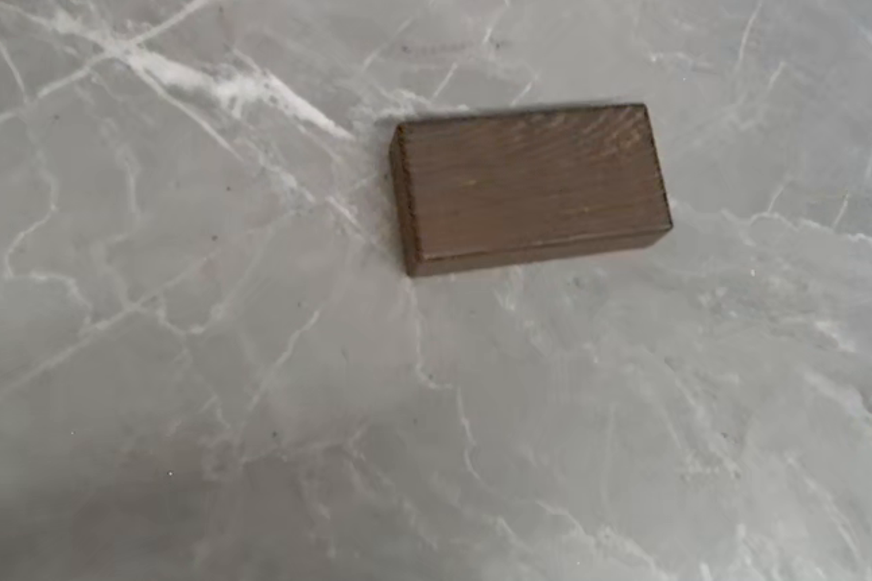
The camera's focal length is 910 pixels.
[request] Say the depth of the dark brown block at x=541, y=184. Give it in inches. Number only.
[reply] 7.9
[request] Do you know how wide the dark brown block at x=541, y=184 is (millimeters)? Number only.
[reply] 31
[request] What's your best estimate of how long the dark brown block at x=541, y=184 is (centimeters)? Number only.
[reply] 6.0
